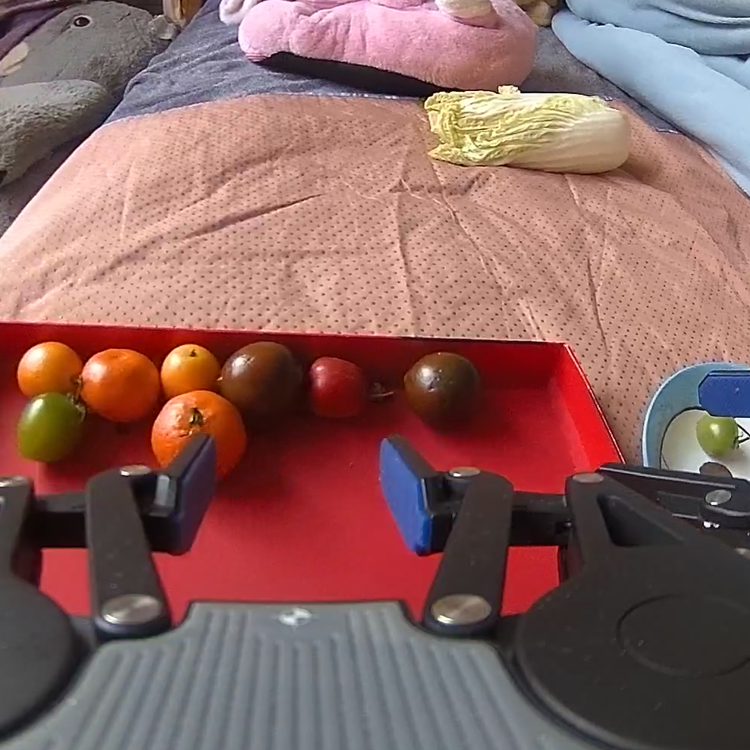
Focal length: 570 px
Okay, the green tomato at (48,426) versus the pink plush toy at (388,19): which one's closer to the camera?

The green tomato.

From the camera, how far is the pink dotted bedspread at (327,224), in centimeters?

40.3cm.

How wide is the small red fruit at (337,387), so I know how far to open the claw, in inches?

1.2in.

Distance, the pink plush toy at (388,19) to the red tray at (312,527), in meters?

0.533m.

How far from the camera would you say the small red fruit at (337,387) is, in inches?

10.3in.

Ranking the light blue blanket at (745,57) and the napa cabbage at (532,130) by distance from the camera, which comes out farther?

The light blue blanket.

